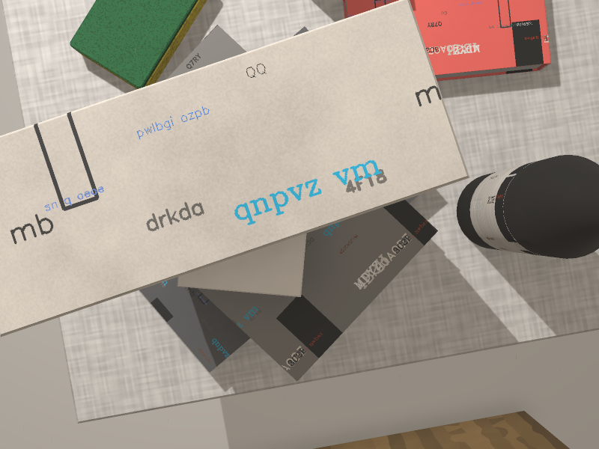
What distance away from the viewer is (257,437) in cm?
110.8

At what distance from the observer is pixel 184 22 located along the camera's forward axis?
0.481 metres

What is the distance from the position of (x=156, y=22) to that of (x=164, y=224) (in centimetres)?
32.6

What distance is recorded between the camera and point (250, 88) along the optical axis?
0.643ft

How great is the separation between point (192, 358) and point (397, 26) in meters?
0.368

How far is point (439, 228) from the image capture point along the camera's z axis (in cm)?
50.2

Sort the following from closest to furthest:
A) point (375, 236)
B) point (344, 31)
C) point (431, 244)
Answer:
1. point (344, 31)
2. point (375, 236)
3. point (431, 244)

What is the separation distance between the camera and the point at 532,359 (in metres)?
1.108

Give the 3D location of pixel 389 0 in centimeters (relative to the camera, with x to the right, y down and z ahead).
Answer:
(6.8, -16.9, 47.8)

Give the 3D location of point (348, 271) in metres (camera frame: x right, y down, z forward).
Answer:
(0.035, 0.034, 0.458)

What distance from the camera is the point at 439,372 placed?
3.634ft

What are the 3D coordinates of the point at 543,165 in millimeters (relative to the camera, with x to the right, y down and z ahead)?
(139, -34, 360)

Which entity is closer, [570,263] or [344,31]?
[344,31]

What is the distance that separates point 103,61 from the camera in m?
0.477

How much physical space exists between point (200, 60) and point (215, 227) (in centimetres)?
29.1

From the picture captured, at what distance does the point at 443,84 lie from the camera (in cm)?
50.2

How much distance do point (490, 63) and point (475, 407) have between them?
0.787m

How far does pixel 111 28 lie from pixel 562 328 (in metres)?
0.420

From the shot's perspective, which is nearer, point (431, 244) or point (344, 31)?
point (344, 31)

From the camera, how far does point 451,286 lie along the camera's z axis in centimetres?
50.2

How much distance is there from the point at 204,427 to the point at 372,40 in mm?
1019

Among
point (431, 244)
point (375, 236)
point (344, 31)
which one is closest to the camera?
point (344, 31)

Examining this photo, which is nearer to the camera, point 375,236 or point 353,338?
point 375,236
